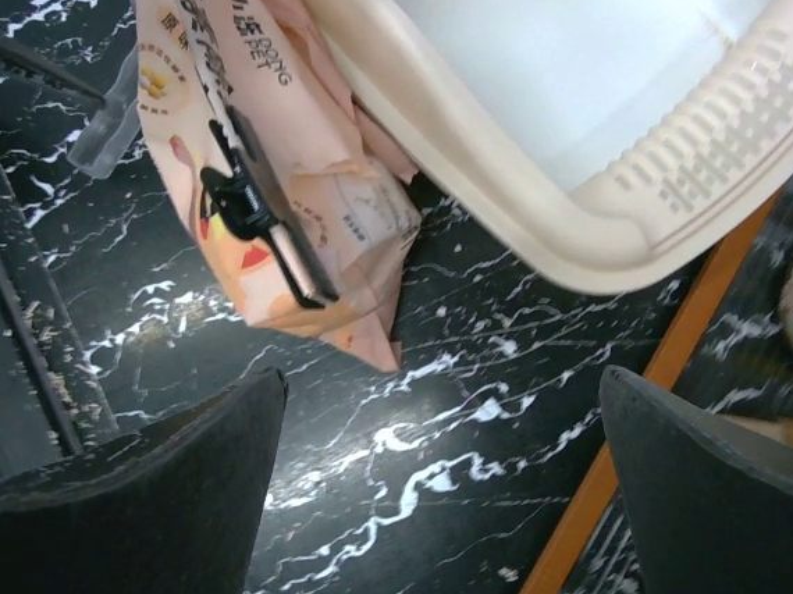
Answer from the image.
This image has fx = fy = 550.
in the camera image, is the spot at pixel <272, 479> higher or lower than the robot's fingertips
In the camera image, the spot at pixel <272, 479> appears lower than the robot's fingertips.

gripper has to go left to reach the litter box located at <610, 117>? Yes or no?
no

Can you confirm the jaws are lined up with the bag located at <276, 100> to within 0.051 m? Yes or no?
no

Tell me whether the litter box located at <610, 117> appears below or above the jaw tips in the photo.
The litter box located at <610, 117> appears above the jaw tips in the photo.

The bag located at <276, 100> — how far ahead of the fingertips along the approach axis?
The bag located at <276, 100> is 0.171 m ahead.

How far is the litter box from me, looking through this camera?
I'd estimate 0.412 m.

